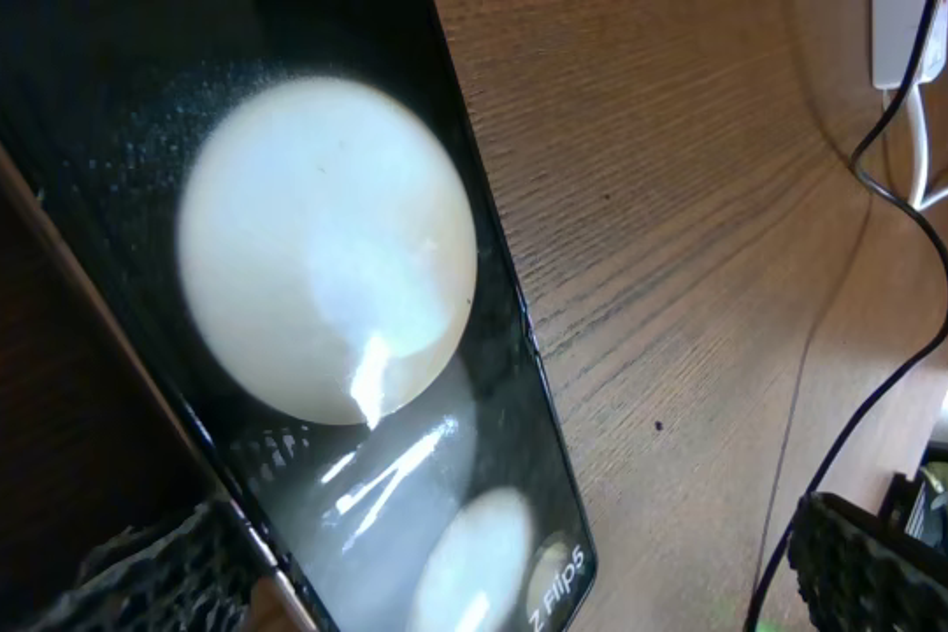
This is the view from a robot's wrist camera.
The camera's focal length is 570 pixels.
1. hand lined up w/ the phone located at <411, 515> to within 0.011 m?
No
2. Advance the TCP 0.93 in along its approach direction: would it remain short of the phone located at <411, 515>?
No
